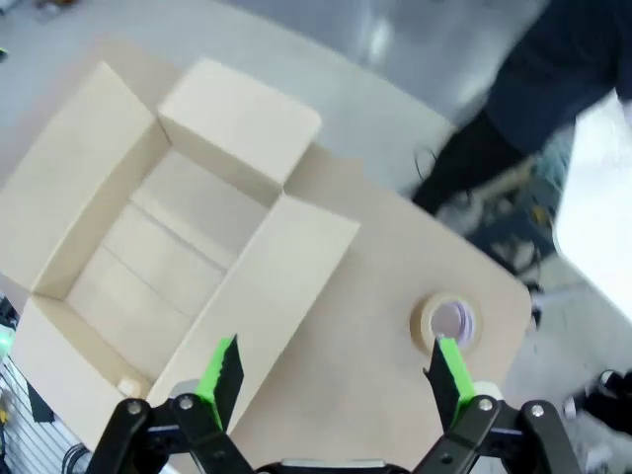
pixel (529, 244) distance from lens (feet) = 5.2
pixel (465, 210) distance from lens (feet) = 5.3
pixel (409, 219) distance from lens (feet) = 2.0
